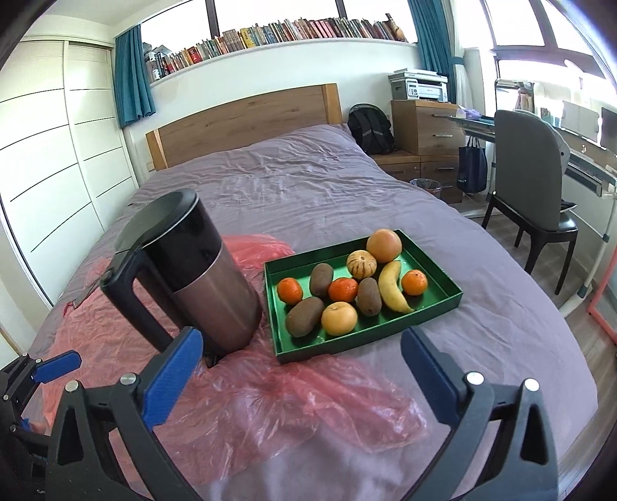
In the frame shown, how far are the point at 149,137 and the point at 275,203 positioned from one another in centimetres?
155.4

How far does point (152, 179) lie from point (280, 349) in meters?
1.645

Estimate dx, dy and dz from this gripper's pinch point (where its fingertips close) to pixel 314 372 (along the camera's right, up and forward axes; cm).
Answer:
(1.5, -10.0, 13.3)

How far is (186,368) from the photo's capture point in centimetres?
8.8

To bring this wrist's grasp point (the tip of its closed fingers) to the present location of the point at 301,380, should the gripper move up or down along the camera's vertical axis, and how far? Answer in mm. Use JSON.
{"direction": "down", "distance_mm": 106}

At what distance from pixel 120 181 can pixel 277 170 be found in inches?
55.22

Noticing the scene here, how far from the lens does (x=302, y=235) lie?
1.861ft

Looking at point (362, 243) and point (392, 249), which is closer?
point (392, 249)

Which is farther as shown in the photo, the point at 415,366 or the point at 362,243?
the point at 362,243

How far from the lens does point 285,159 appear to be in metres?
1.229

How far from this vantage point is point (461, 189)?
4.414 ft

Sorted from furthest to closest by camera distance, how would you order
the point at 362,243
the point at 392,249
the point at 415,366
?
the point at 362,243, the point at 392,249, the point at 415,366

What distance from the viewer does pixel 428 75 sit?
1.175 m

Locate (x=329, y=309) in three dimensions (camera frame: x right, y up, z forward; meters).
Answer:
(0.040, -0.072, 0.330)

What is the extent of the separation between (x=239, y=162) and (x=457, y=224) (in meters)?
1.205

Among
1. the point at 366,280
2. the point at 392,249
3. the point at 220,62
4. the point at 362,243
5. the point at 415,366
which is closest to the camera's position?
the point at 415,366

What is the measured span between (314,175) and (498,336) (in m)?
0.852

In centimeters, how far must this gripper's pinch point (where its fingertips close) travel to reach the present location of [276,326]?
24.1

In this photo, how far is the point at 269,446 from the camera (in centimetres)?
20.0

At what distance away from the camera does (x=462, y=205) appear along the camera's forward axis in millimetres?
1592

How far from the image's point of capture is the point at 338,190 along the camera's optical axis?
0.780 meters

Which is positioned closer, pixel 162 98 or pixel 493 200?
pixel 493 200

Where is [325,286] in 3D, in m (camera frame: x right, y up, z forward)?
(0.040, -0.047, 0.389)

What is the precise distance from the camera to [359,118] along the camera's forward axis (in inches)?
59.34

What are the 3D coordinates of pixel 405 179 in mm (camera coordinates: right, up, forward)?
(753, 570, 1533)

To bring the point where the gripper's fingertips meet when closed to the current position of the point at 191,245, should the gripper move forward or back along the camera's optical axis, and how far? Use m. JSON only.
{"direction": "forward", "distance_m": 0.120}

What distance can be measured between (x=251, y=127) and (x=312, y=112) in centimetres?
46.4
